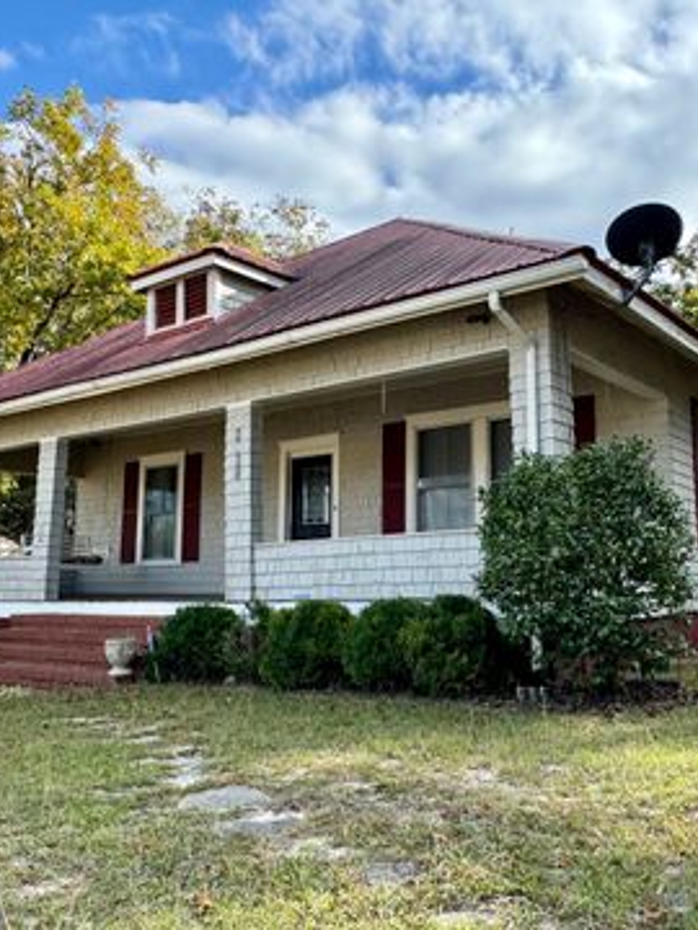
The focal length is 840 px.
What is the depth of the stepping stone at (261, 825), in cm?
327.8
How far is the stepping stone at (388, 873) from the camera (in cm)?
269.5
